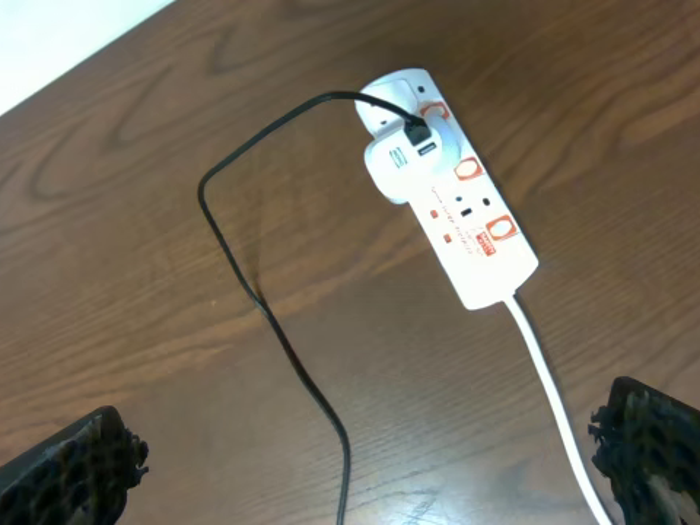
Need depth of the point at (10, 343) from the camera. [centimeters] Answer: 48.9 centimeters
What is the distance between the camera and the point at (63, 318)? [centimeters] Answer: 47.7 centimeters
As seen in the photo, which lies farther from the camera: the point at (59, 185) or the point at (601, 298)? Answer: the point at (59, 185)
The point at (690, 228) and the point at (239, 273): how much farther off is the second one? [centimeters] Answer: 8.1 centimeters
